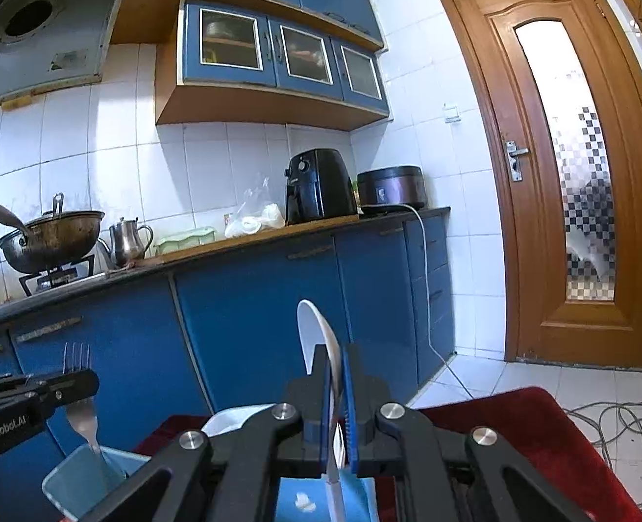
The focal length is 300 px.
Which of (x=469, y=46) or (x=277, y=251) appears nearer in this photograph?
(x=277, y=251)

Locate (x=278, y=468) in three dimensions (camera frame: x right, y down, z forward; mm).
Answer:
(-11, 49, 59)

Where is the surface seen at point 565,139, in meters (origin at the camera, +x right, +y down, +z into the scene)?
(1.007, -0.527, 0.864)

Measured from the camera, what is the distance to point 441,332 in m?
1.328

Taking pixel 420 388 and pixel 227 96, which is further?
pixel 420 388

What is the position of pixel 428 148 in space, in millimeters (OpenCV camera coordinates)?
(525, -565, 1354)

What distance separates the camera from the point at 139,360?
1.613 ft

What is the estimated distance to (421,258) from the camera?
1.190 metres

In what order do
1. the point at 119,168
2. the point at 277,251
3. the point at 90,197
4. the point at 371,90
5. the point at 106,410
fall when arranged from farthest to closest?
the point at 371,90
the point at 119,168
the point at 90,197
the point at 277,251
the point at 106,410

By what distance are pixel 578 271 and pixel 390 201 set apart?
921 millimetres

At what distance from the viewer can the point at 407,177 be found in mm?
1246

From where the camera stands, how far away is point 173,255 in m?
0.536

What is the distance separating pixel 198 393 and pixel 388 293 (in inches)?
27.81

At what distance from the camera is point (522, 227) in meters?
1.099

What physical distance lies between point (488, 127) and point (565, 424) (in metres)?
1.276

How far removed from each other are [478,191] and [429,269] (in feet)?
1.454

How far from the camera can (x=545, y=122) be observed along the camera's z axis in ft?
2.980

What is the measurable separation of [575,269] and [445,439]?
1.392 meters

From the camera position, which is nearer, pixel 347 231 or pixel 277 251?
pixel 277 251

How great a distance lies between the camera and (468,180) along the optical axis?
4.090 feet

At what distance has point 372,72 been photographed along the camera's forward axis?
135.5 cm

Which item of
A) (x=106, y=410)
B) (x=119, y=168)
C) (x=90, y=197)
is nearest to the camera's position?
(x=106, y=410)

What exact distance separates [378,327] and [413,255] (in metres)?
0.340
